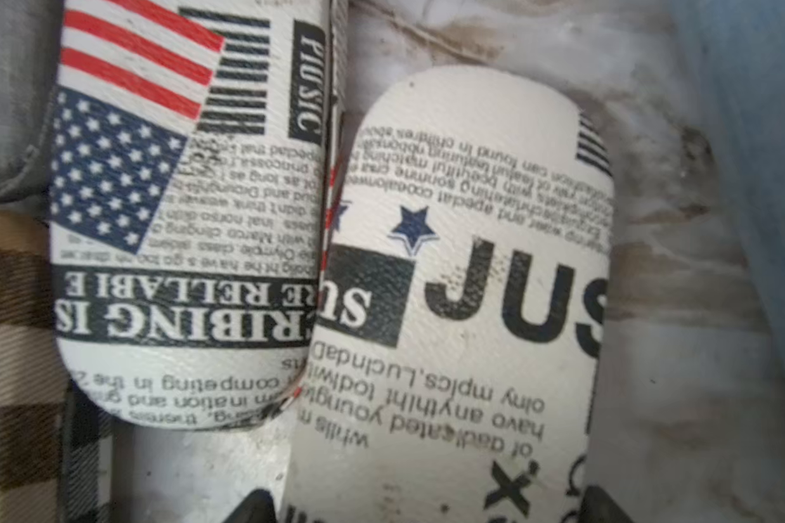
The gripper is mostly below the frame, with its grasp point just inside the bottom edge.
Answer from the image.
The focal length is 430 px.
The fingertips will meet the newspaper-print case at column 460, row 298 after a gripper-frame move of 0.2 inches right, 1.8 inches up and 0.3 inches forward.
